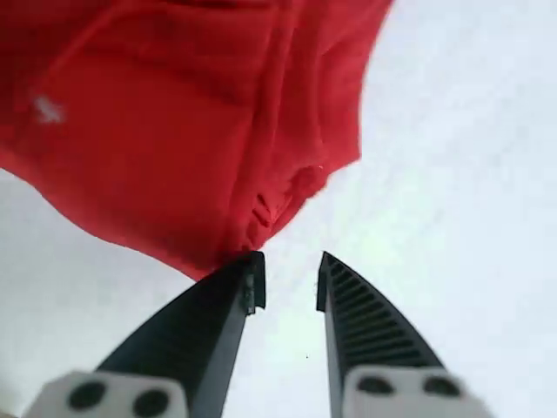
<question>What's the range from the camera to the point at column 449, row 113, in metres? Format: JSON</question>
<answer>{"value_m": 0.138}</answer>
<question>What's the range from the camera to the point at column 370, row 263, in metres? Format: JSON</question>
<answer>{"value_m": 0.160}</answer>
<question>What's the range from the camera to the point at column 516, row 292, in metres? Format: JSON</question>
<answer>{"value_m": 0.169}</answer>
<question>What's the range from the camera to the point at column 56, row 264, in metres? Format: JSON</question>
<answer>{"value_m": 0.153}</answer>
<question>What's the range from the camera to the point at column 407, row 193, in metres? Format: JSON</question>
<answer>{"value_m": 0.149}</answer>
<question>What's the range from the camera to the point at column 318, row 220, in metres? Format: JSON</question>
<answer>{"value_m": 0.151}</answer>
